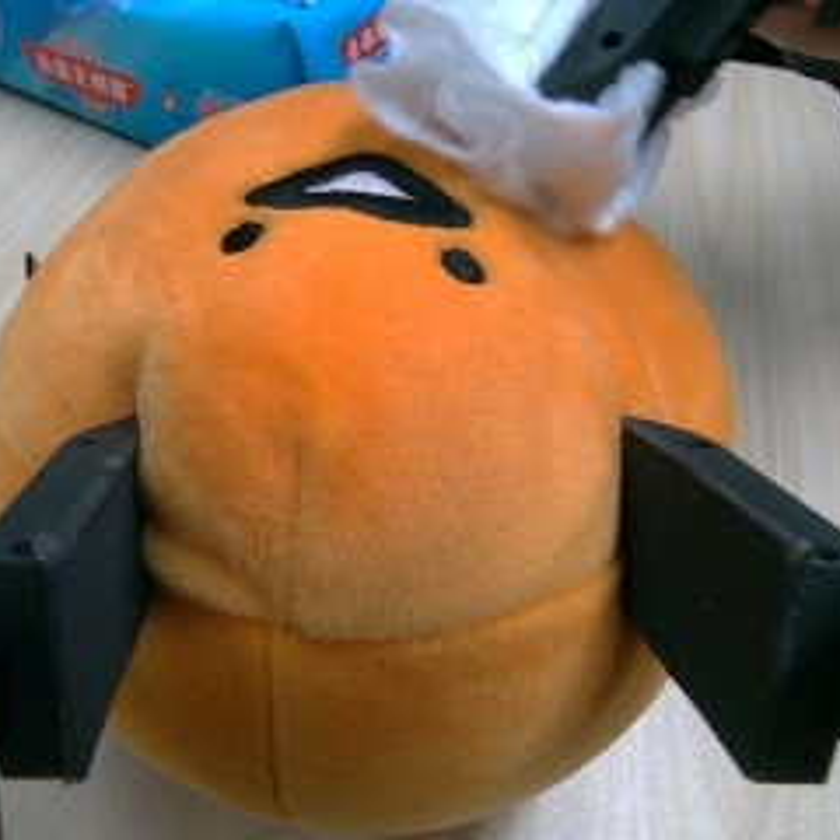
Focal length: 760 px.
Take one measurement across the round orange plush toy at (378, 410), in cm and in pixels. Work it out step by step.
Actual size ≈ 8.0 cm
Edges: (198, 786), (484, 193)
Size in the image = √((484 - 198)² + (786 - 193)²) = 658 px
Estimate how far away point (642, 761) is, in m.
0.146
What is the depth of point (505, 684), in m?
0.077
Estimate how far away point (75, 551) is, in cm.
6.6
